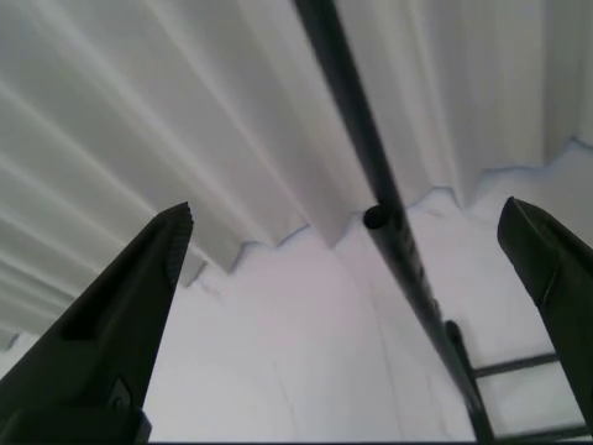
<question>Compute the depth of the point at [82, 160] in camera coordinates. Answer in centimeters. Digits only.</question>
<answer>103.7</answer>
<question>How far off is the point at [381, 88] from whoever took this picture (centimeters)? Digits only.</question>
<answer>94.6</answer>
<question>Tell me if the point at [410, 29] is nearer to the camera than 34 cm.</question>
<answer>No</answer>
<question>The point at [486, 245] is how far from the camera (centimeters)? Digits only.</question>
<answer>107.7</answer>
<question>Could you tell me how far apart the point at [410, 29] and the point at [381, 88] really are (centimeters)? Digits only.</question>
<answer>15.9</answer>
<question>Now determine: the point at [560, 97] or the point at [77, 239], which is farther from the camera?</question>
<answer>point at [77, 239]</answer>
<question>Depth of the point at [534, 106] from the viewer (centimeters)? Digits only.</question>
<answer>96.1</answer>
